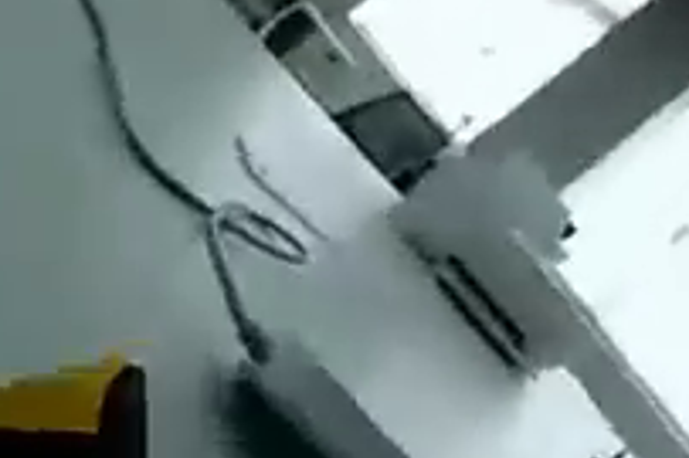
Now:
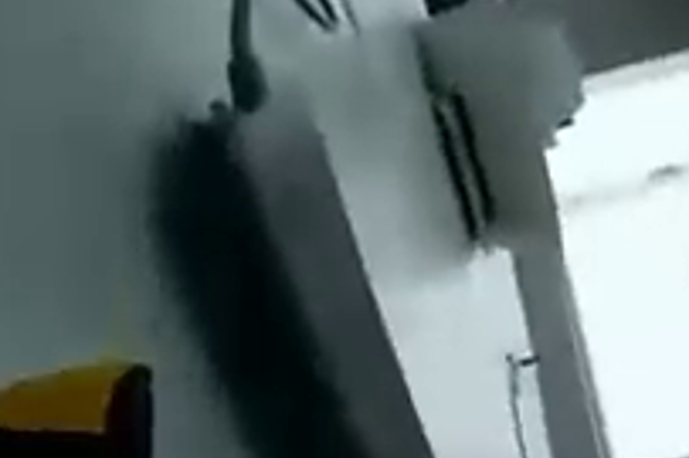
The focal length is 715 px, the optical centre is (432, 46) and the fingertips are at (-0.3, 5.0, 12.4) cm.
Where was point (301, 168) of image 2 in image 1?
[320, 389]
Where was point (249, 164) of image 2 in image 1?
[282, 394]
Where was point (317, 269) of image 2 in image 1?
[360, 447]
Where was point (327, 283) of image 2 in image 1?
[371, 454]
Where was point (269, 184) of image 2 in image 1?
[305, 404]
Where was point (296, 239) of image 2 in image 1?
[336, 428]
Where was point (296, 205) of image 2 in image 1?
[326, 407]
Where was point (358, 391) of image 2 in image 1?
out of view
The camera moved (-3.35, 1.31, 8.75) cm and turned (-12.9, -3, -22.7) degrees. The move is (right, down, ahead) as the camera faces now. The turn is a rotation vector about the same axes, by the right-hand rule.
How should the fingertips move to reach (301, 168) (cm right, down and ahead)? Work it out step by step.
Same point in image 1: (320, 389)
Lens distortion: too large to triangulate
Depth by eye ≈ 20.4 cm
Right of the camera = (x - centre x) * depth / focal length = (301 - 432) * 20.4 / 715 = -3.7 cm
Down from the camera = (y - centre y) * depth / focal length = (168 - 46) * 20.4 / 715 = 3.5 cm
Offset = (right, down, depth) - fingertips = (-3.7, 3.5, 20.4) - (-0.3, 5.0, 12.4) = (-3.4, -1.5, 8.0) cm
Between the fingers? no
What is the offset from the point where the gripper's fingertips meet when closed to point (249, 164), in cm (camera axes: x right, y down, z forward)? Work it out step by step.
Same point in image 1: (282, 394)
Lens distortion: too large to triangulate
Depth by eye ≈ 20.0 cm
Right of the camera ≈ -5.3 cm
Down from the camera ≈ 3.4 cm
Offset = (right, down, depth) - fingertips = (-5.3, 3.4, 20.0) - (-0.3, 5.0, 12.4) = (-5.0, -1.6, 7.6) cm
Between the fingers? no
